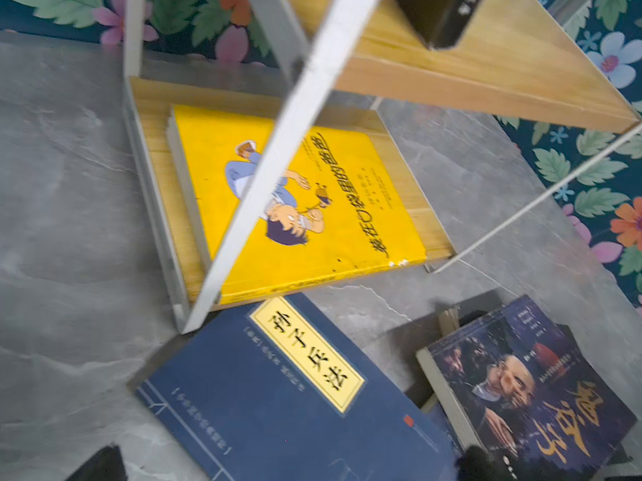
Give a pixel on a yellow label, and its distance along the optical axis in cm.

x=307, y=353, 26.2 centimeters

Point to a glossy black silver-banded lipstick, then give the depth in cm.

The camera can't see the glossy black silver-banded lipstick from here.

